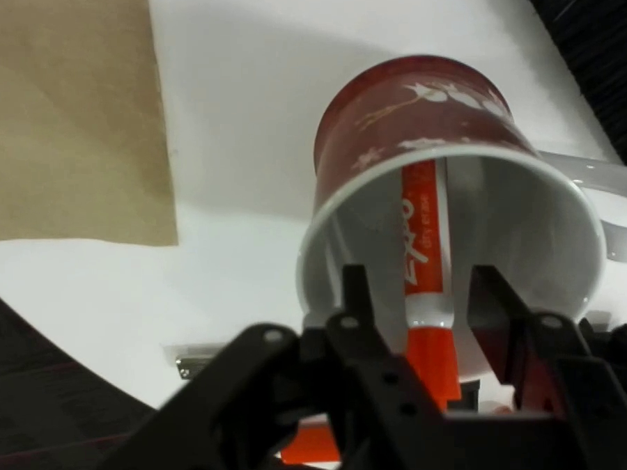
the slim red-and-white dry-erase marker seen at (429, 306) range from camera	0.174 m
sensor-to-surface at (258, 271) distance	0.273 m
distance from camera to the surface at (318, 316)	0.175 m
